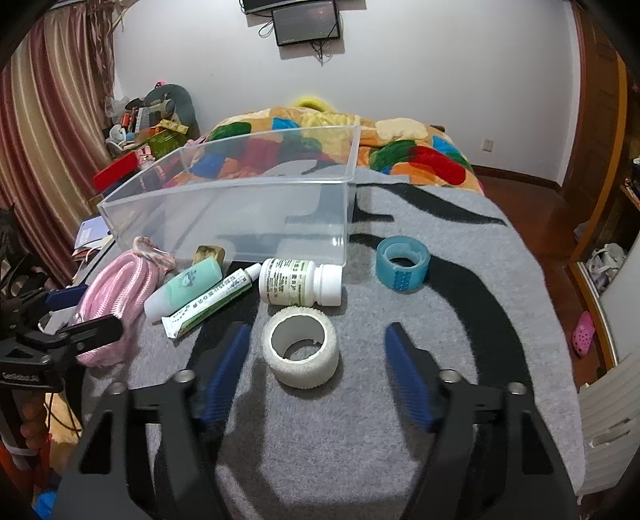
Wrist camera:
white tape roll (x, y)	(300, 352)
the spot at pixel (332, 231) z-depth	6.4 inches
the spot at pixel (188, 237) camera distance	7.6 inches
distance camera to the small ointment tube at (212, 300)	6.2 inches
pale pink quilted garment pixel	not visible
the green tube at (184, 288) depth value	6.2 inches
